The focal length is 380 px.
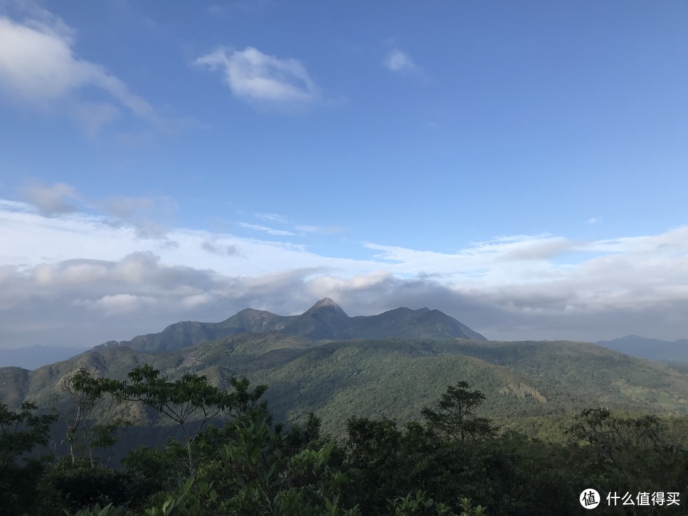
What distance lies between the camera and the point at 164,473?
22.4 metres

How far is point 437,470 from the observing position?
1487 centimetres

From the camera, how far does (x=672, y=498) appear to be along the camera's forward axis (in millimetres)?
14109

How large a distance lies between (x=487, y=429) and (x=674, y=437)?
128ft

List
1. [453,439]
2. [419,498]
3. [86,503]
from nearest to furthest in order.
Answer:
[419,498] → [86,503] → [453,439]

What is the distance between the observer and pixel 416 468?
14.0 meters

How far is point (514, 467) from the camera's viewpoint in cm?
1648

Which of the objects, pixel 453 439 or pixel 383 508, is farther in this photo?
pixel 453 439

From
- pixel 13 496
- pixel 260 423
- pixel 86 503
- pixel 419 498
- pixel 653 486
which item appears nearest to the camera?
pixel 260 423

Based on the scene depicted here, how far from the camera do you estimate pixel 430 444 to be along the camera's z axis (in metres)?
18.1

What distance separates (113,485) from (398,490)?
55.1 feet

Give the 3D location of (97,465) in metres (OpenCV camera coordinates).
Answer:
(-18.18, 15.36, 28.20)

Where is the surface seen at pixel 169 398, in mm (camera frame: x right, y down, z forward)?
(-8248, 6649, 18078)

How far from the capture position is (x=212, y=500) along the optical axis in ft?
16.5

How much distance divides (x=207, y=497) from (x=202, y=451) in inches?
720

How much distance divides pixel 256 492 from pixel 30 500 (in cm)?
1328

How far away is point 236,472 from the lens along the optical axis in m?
4.23

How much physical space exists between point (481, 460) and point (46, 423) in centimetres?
4164

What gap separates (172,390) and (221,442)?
17.9 feet

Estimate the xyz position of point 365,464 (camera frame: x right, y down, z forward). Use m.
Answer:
(0.90, 8.46, 15.67)

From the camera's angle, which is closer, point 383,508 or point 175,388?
point 383,508

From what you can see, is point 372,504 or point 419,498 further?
point 372,504

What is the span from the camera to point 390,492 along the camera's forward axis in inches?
541
